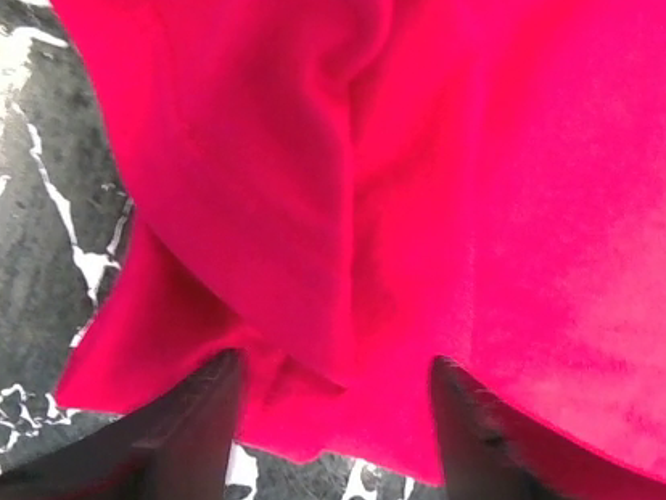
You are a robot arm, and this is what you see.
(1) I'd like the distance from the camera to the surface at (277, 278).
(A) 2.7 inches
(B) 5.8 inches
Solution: B
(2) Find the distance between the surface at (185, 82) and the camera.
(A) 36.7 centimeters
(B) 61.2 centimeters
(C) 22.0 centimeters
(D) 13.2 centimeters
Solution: D
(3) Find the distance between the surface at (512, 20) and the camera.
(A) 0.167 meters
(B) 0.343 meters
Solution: A
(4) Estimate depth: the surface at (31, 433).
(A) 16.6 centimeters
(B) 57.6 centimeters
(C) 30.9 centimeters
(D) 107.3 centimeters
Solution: A
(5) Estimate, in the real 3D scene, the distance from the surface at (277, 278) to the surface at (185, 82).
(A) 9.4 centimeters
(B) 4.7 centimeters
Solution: B
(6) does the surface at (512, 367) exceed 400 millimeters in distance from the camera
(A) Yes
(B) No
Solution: B
